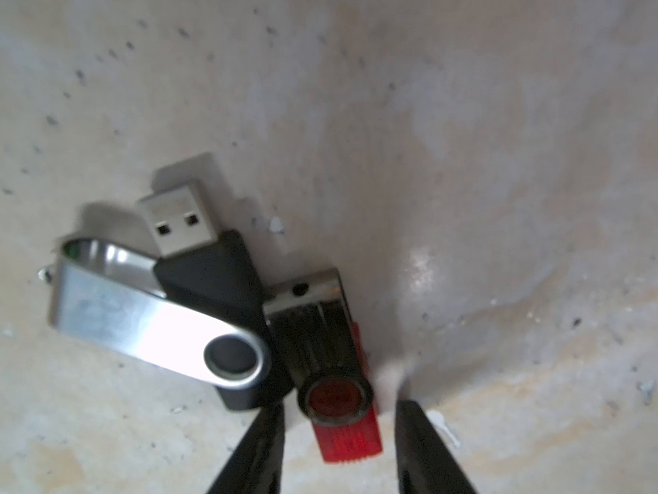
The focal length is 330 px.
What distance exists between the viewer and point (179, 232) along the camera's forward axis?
2.63 inches

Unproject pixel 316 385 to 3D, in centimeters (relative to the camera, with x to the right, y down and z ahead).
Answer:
(-0.3, 3.0, 7.7)

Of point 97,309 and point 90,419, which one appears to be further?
point 90,419

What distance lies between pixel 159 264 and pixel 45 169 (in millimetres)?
27

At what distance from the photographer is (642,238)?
3.12 inches

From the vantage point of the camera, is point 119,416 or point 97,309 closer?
point 97,309

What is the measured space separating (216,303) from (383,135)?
4.7cm

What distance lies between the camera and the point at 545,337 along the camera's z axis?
9.0 centimetres

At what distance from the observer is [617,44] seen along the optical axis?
0.199 feet

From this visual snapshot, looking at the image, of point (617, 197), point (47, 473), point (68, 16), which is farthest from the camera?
point (47, 473)

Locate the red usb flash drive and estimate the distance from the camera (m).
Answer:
(321, 342), 0.074 m

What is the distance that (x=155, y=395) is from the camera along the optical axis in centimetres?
8.9

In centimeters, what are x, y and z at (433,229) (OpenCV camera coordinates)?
(2.3, -0.4, 7.4)

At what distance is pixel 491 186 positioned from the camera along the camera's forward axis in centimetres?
7.1

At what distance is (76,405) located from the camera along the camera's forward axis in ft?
0.289

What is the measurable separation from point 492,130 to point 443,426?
8.1cm

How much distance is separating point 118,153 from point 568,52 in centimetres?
8.7

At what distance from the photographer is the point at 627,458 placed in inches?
4.59
